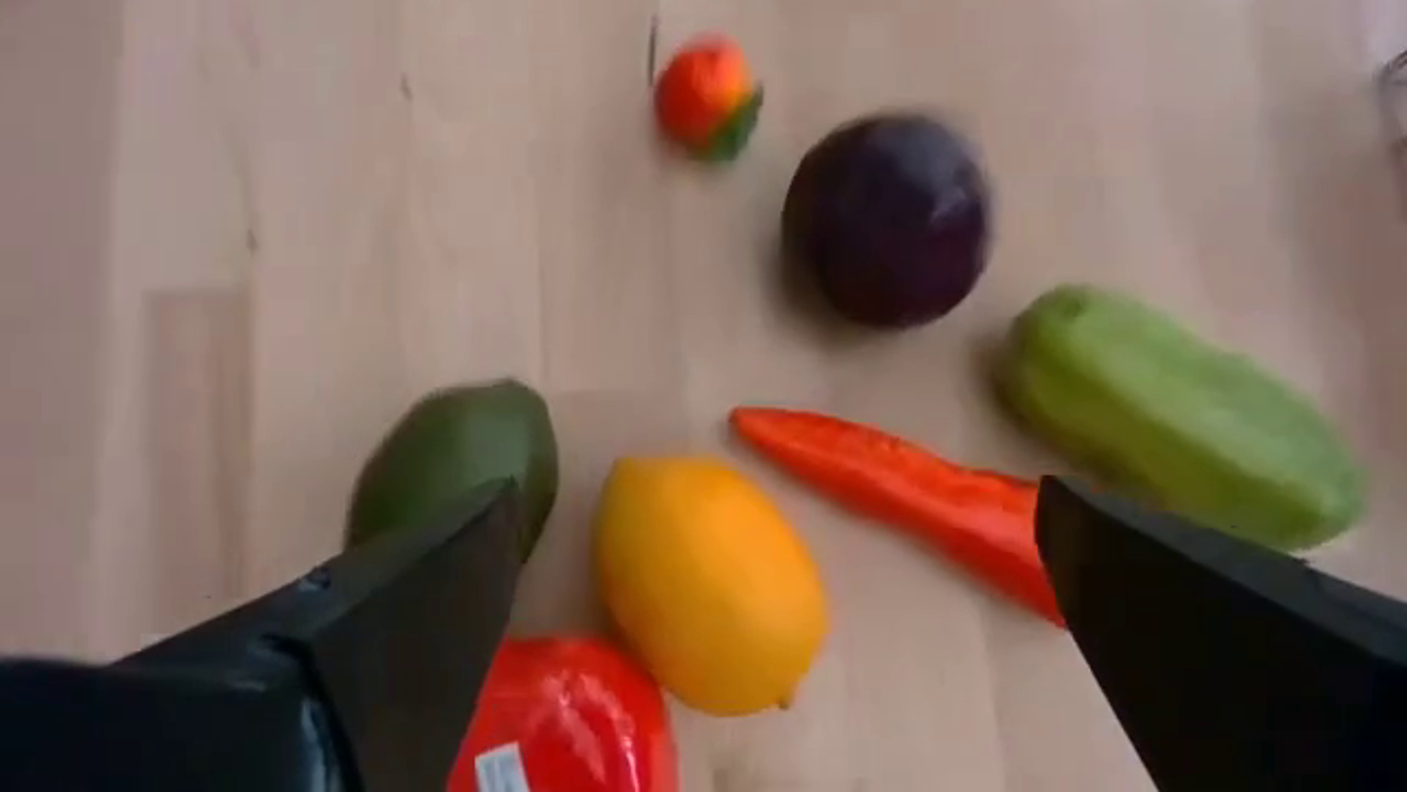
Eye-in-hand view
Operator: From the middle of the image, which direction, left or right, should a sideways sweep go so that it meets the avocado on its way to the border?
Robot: left
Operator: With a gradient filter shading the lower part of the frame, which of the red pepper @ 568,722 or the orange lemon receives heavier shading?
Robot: the red pepper
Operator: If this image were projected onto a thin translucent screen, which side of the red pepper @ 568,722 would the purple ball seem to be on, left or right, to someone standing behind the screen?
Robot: left
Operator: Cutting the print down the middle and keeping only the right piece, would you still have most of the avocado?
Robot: no
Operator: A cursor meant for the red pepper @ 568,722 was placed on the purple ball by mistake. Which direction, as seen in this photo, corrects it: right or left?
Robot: left
